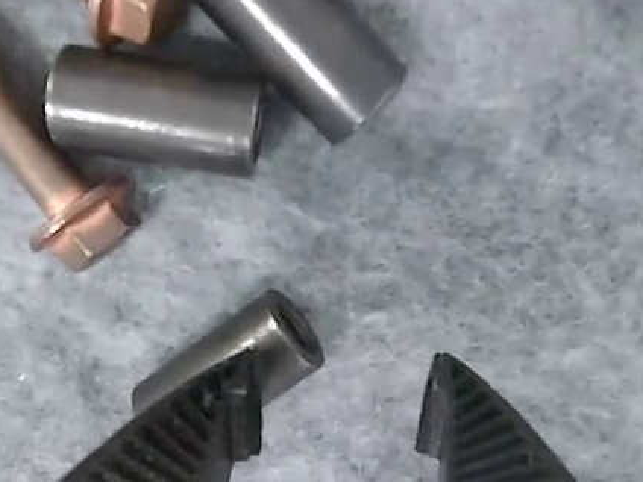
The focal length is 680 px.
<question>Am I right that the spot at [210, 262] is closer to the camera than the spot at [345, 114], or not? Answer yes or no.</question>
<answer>no</answer>
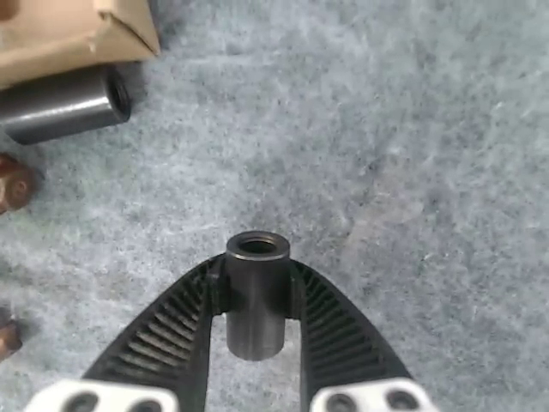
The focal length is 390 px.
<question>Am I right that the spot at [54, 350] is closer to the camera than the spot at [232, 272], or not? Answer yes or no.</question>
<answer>no</answer>
